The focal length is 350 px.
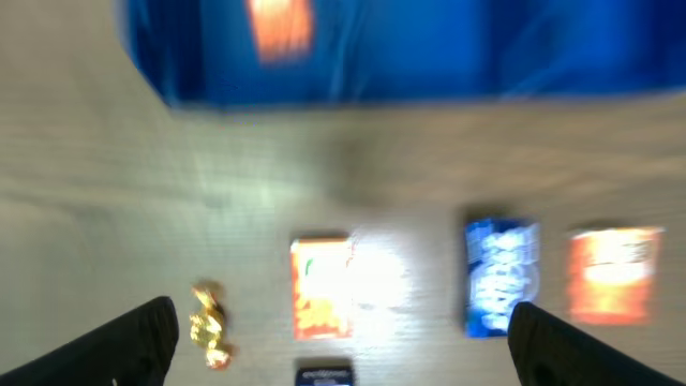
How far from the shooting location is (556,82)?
9.85 inches

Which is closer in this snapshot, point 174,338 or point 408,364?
point 174,338

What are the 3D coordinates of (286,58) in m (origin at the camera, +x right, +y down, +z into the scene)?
(-0.033, -0.092, 0.235)

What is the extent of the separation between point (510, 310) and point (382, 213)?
10.6 cm

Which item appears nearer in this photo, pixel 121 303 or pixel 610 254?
pixel 121 303

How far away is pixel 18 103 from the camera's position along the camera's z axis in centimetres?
22.6

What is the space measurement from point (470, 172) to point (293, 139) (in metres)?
0.128

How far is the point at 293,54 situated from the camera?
0.235 m

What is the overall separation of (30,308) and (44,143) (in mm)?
111

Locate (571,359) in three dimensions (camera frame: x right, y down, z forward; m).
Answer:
(0.046, 0.032, 0.067)

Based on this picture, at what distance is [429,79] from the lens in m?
0.243

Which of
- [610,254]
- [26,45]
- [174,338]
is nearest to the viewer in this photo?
[174,338]

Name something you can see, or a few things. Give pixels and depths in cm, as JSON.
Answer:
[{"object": "orange box", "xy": [281, 25], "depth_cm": 23.4}]

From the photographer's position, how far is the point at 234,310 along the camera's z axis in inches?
9.44

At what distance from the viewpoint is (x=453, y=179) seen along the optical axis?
24.8 cm

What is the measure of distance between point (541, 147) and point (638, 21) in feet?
0.382

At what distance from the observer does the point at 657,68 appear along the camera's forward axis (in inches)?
10.06

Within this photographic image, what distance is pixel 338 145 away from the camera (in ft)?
0.793
